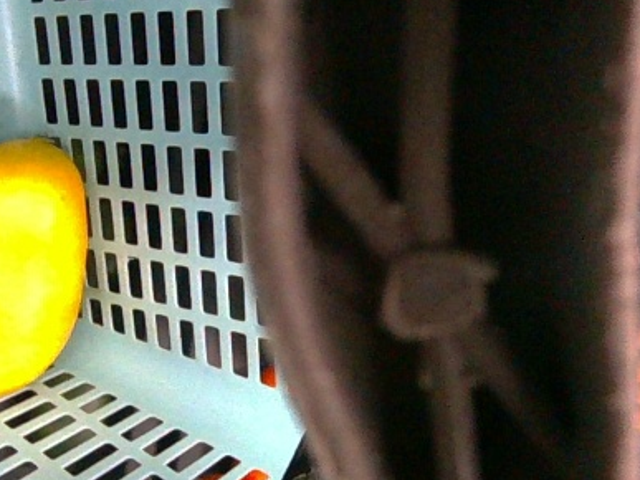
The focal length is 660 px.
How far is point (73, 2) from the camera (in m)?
0.271
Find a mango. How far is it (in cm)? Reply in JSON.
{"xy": [12, 268], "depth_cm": 28.3}
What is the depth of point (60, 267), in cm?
29.6
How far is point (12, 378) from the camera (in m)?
0.305
